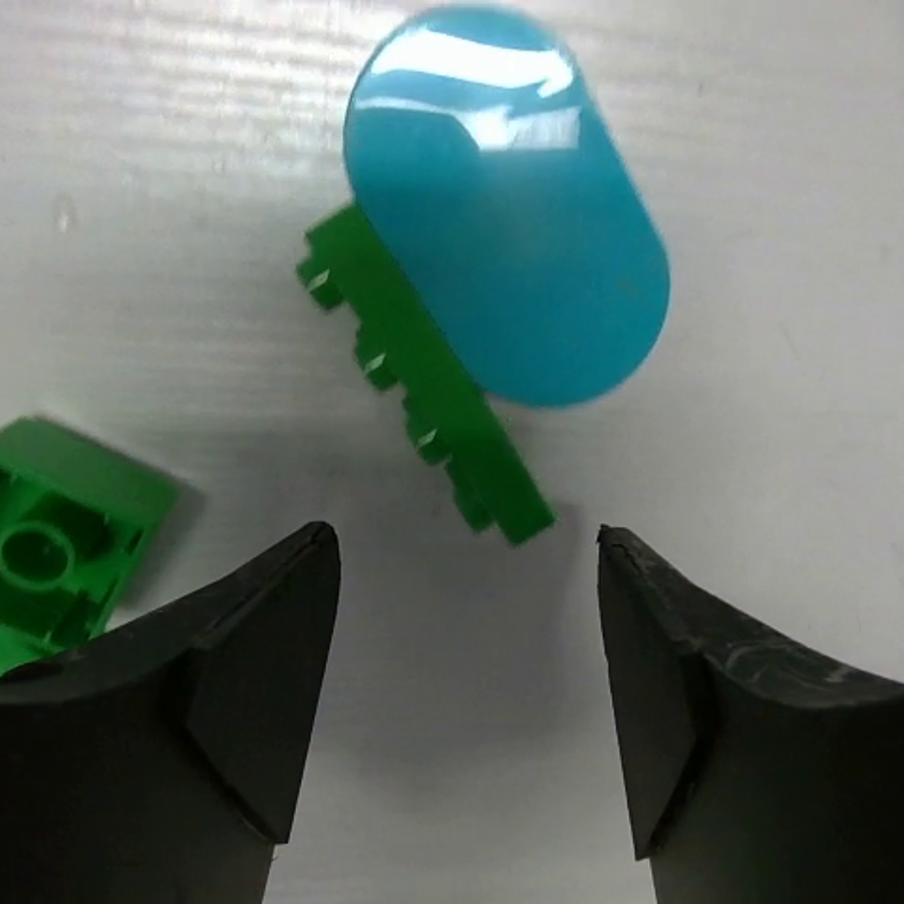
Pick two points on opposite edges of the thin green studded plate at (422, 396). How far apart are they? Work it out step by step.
True size ~ 6.4 cm
Opposite edges: (317, 224), (525, 540)
Size in the image = sqrt((525 - 317)**2 + (540 - 224)**2) = 378 px
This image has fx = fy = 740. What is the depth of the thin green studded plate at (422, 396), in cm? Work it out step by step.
Distance from the camera = focal length * true size / size in the image = 740 * 6.4 / 378 = 12.5 cm
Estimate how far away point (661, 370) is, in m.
0.159
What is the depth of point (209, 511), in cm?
15.5
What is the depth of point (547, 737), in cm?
18.7
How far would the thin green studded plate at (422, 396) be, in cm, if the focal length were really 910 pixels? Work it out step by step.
Distance from the camera = focal length * true size / size in the image = 910 * 6.4 / 378 = 15.4 cm
